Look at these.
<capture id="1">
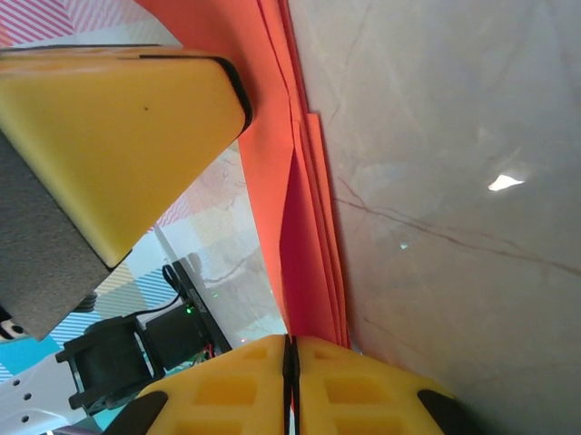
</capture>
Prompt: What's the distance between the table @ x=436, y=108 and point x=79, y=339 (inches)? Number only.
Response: 16.6

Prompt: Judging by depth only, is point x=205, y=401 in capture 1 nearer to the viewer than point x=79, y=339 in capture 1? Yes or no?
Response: yes

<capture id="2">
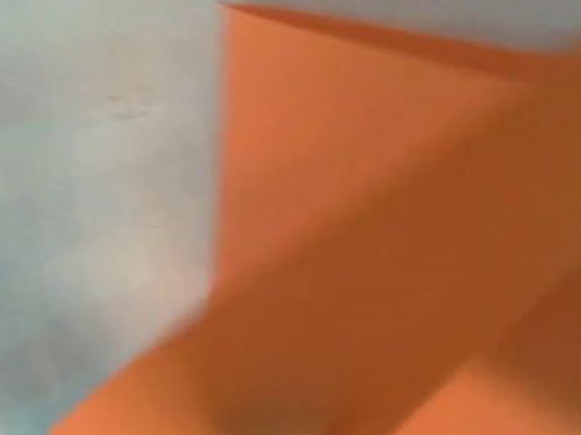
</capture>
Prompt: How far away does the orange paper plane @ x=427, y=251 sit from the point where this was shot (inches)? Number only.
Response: 3.8

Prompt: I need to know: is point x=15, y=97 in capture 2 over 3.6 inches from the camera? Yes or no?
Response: yes

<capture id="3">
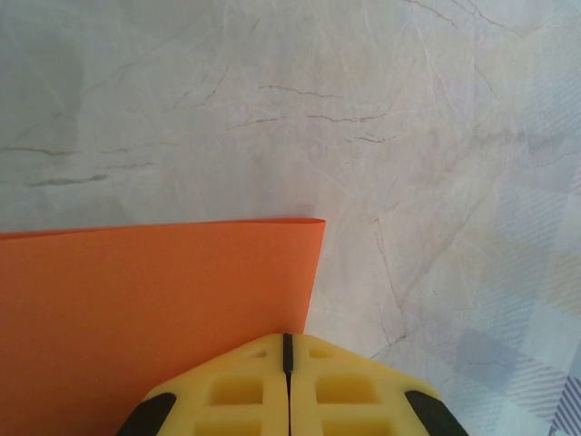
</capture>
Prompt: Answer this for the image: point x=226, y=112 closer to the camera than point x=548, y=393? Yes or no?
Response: yes

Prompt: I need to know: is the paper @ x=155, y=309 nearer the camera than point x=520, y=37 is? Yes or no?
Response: yes

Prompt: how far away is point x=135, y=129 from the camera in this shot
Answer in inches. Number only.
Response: 2.3

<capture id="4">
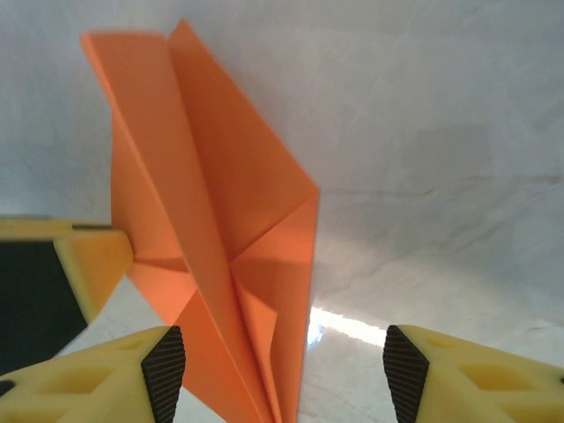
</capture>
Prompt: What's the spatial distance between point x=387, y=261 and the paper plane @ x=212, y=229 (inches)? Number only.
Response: 2.9

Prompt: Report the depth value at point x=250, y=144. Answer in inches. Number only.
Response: 5.7

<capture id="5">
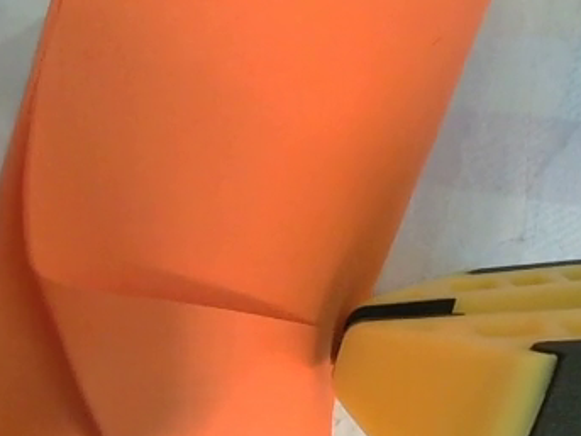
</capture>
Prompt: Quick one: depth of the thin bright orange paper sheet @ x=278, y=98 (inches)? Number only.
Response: 4.3

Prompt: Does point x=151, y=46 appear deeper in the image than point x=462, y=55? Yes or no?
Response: no

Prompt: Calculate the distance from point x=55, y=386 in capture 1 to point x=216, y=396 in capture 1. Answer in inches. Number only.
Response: 14.2

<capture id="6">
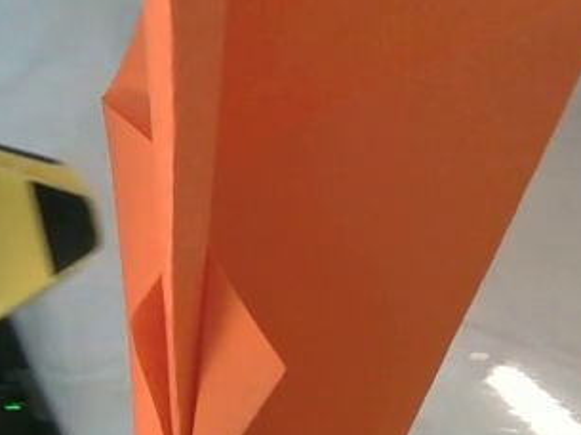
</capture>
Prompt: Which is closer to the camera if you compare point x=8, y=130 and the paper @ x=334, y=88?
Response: paper @ x=334, y=88

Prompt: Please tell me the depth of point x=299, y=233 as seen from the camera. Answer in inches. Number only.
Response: 4.1

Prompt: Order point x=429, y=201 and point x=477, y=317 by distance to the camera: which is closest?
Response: point x=429, y=201

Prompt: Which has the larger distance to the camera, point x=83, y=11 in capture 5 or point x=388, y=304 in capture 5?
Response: point x=388, y=304 in capture 5

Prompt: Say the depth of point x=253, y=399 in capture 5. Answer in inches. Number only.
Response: 4.8

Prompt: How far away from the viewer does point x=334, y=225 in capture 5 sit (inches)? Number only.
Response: 5.1

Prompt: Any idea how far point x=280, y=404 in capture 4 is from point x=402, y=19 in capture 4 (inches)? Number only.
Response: 6.4

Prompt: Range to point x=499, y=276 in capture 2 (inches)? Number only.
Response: 3.6

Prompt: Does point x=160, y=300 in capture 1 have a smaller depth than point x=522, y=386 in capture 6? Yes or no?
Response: no

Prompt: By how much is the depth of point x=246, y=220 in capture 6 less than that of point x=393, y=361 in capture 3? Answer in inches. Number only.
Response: 1.6

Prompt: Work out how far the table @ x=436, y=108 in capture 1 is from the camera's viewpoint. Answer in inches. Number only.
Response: 1.6

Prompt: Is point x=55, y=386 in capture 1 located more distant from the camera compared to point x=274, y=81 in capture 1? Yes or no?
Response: yes

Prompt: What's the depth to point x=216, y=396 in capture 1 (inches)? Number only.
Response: 2.8

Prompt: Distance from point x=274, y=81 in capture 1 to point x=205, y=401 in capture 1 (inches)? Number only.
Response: 2.4

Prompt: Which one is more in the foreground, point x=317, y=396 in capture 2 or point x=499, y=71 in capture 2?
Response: point x=499, y=71 in capture 2

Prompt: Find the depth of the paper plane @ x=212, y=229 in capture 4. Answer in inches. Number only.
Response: 5.9

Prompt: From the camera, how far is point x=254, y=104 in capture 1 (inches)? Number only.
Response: 3.0

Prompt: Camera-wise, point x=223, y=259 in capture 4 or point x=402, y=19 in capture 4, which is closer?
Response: point x=402, y=19 in capture 4

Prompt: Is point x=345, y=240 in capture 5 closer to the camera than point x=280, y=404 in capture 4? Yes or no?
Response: yes

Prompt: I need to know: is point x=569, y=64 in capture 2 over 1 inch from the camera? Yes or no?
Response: yes

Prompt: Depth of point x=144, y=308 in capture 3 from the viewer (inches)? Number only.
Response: 2.7

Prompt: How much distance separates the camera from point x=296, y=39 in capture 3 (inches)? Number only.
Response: 2.9

